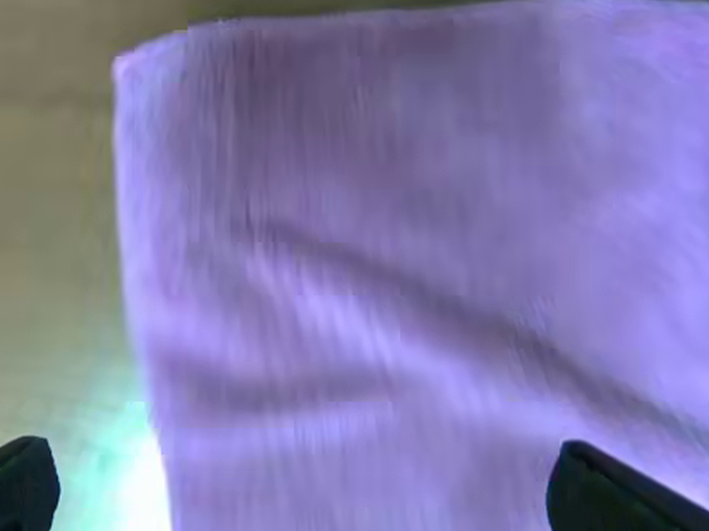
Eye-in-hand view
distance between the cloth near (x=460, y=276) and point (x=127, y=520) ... 6.8 in.
